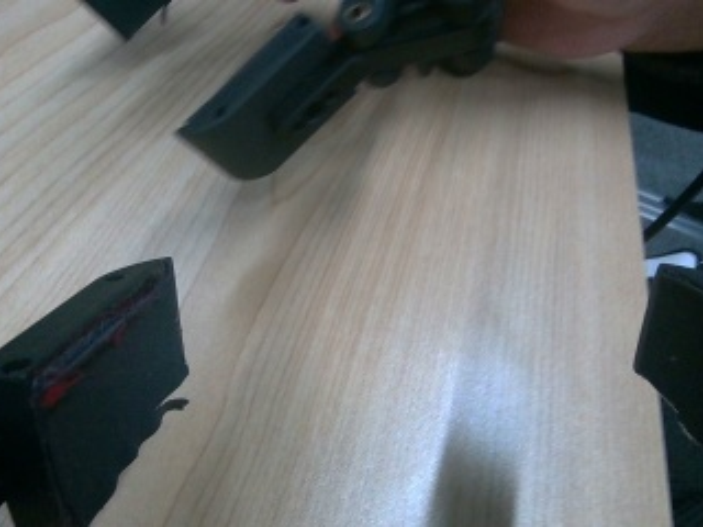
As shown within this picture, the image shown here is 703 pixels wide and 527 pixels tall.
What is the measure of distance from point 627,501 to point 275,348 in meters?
0.099

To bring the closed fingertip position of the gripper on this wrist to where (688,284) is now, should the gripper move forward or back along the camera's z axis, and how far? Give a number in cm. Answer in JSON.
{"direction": "back", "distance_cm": 3.5}

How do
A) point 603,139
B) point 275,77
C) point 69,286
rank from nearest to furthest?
point 275,77
point 69,286
point 603,139

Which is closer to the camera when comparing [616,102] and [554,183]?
[554,183]

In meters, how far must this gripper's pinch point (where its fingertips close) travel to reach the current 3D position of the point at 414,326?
0.029

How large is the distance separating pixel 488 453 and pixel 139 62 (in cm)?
18.6

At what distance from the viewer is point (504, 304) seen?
0.149 meters

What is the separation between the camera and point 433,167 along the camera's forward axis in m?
0.182

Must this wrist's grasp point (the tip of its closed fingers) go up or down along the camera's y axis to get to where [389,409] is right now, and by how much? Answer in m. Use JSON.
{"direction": "down", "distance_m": 0.030}

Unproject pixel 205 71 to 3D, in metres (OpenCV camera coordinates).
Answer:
(-0.058, -0.077, 0.191)

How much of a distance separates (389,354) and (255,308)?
0.040 metres

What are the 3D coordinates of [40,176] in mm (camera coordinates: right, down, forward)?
(-96, -27, 149)

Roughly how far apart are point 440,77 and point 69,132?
0.153 metres

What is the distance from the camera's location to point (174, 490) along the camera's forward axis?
10.6 centimetres

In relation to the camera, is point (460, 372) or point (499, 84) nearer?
point (460, 372)

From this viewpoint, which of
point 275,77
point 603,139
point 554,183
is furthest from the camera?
point 603,139

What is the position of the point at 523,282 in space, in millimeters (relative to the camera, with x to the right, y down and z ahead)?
(57, 6, 156)

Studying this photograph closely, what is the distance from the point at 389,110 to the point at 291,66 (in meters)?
0.098

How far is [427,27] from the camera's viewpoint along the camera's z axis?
0.104 m

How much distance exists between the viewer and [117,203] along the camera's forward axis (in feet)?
0.485

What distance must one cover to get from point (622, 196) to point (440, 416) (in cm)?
12.8

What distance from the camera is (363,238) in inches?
6.15

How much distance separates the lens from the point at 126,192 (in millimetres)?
151

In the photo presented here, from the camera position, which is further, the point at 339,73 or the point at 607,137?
the point at 607,137

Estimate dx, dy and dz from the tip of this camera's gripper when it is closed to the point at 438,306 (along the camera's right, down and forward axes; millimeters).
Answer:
(14, 6, 32)

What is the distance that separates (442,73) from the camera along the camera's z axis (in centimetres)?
22.0

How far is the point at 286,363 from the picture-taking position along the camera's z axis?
0.127 meters
